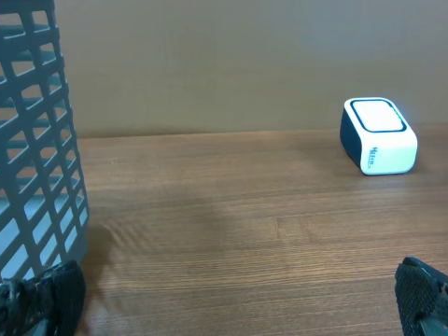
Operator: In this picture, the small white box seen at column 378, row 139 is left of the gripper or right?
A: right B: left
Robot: A
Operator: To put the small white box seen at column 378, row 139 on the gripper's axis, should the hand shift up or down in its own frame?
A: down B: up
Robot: A
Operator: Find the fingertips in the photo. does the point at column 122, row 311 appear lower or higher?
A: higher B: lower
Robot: B
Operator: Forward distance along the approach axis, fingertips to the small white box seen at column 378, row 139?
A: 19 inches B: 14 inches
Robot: B
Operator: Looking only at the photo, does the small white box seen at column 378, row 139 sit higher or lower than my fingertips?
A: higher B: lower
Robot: A
